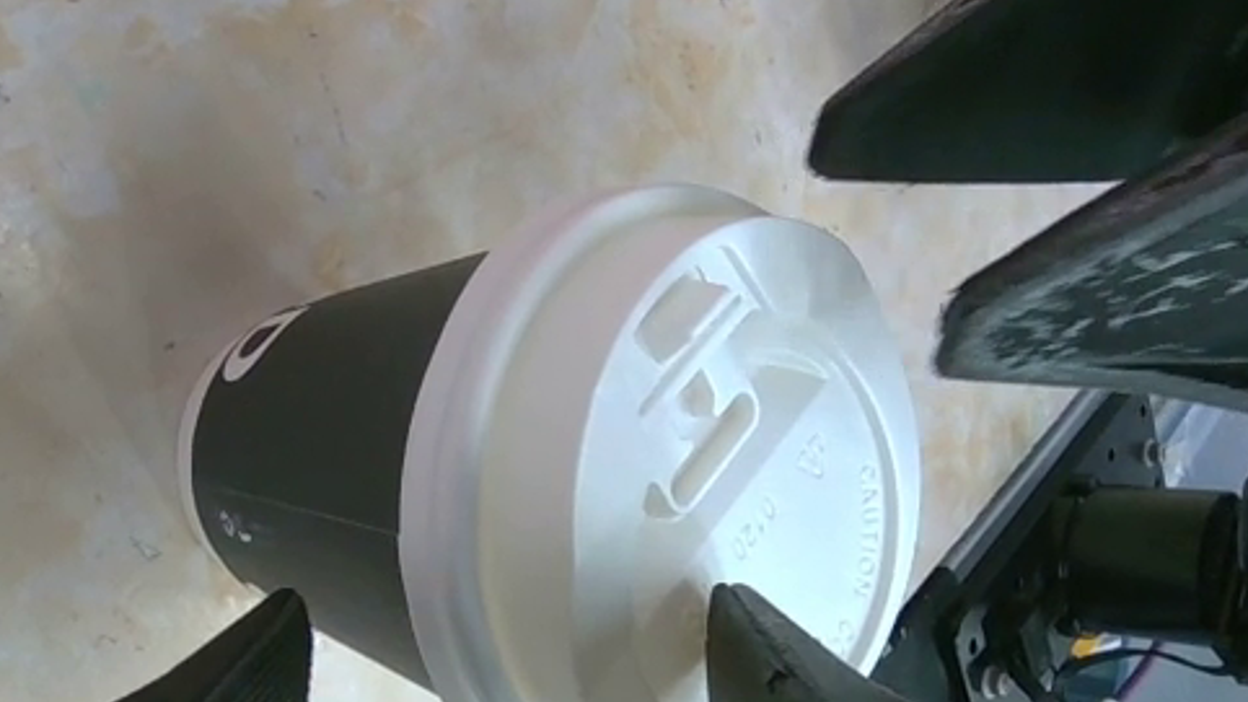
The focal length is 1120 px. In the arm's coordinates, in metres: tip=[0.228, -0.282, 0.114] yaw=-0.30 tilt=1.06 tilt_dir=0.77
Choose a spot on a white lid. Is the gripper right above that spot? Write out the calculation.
White lid: at (661, 444)
Going straight down, the gripper lands at: (507, 614)
Gap right in the image ≈ 0.008 m
Gap up in the image ≈ 0.022 m
Image right, in the arm's axes = (cos(yaw), sin(yaw)) = (cos(-0.30), sin(-0.30)) = (0.955, -0.296)
Image up, in the arm's axes = (-sin(yaw), cos(yaw)) = (0.296, 0.955)
Move = gap right * image right + gap up * image up = 0.008 * (0.955, -0.296) + 0.022 * (0.296, 0.955) = (0.014, 0.019) m
Target = tip + move = (0.228, -0.282) + (0.014, 0.019) = (0.242, -0.263) m
Distance to move = sqrt(0.014^2 + 0.019^2) = 0.024 m
Lined up (within 0.02 m)? 0.024 >= 0.02, so no
